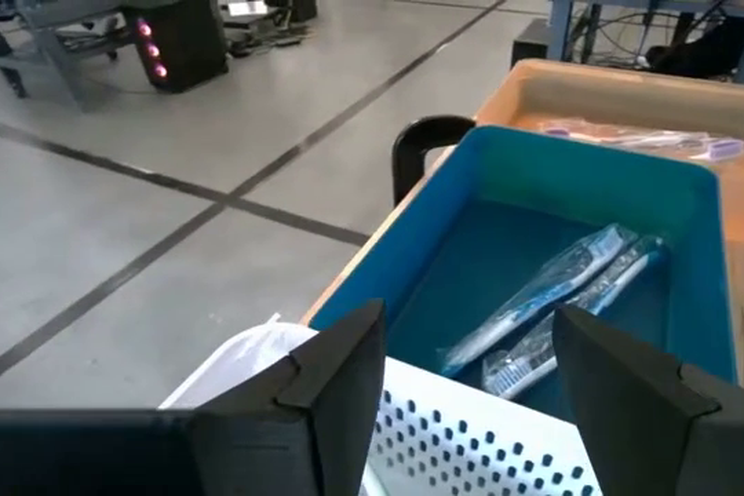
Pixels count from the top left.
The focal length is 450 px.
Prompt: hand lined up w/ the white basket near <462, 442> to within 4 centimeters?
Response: no

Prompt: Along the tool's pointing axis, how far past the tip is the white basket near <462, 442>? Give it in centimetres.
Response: around 4.4 centimeters

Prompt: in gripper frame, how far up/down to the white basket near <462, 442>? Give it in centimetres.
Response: 7.7 centimeters down

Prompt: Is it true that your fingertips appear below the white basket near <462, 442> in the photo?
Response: no

